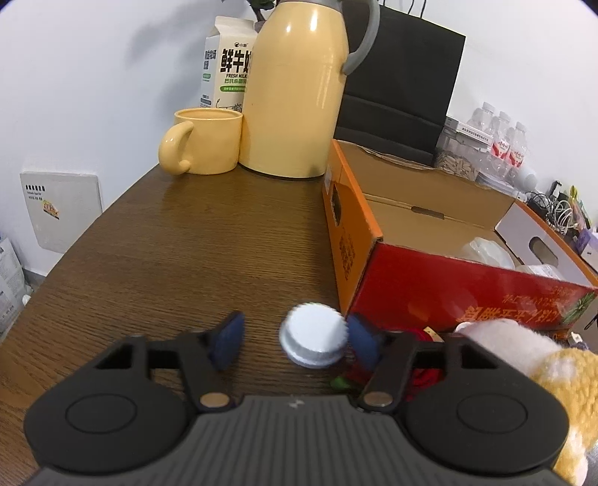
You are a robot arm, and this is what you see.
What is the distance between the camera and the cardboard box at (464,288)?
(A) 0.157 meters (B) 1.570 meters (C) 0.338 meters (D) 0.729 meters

A

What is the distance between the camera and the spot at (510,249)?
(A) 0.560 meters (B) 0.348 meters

B

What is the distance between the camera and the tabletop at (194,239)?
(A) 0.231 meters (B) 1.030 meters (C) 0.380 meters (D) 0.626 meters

A

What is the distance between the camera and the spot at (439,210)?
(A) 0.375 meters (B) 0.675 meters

A

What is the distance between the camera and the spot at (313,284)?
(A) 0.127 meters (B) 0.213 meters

B

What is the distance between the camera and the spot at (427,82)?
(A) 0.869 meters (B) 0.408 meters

B

